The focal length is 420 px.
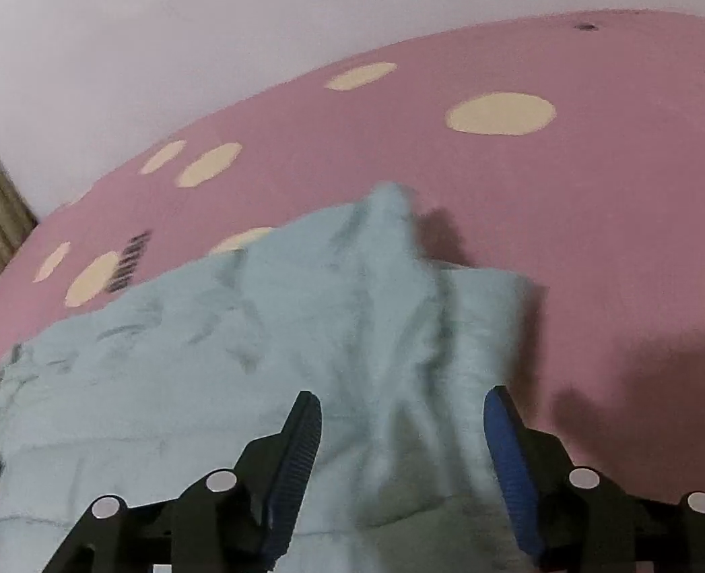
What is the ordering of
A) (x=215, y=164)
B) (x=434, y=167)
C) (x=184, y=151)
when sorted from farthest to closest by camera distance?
(x=184, y=151) > (x=215, y=164) > (x=434, y=167)

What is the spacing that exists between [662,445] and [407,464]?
11.8 centimetres

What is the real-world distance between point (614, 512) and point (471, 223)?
24.3 cm

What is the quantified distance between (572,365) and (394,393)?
92mm

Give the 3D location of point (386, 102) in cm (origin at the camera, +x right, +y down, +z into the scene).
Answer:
(3.8, -23.3, 48.5)

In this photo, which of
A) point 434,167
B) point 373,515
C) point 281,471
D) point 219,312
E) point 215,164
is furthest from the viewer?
point 215,164

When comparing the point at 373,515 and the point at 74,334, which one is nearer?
the point at 373,515

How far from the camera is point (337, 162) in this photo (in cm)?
41.7

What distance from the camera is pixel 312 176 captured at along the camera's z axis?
41.4 centimetres

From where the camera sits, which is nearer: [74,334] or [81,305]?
[74,334]

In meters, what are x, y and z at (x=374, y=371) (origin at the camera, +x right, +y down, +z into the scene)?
(0.010, 0.040, 0.192)

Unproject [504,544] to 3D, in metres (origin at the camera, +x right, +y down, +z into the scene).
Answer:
(0.054, 0.096, 0.123)

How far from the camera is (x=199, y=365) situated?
252 mm

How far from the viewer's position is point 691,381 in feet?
0.481

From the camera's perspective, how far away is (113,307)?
342 millimetres

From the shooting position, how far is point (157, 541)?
6.5 centimetres

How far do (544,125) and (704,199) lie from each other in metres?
0.171

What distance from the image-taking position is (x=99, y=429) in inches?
9.91

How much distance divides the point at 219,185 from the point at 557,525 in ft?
1.691

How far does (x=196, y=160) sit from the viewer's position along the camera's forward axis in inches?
23.81

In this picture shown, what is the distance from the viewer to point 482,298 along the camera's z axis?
0.193 meters

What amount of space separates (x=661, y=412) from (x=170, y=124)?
0.796 meters

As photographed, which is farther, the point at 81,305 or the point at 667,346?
the point at 81,305
